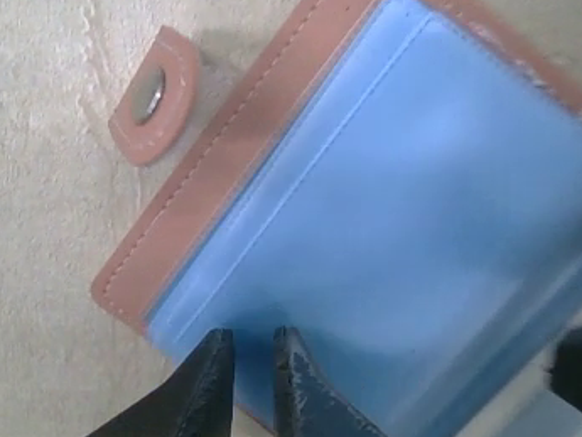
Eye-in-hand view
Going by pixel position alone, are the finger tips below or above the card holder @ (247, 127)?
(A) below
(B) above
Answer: A
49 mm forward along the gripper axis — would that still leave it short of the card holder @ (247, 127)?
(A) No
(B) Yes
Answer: A
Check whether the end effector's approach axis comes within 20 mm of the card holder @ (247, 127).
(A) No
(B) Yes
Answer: A
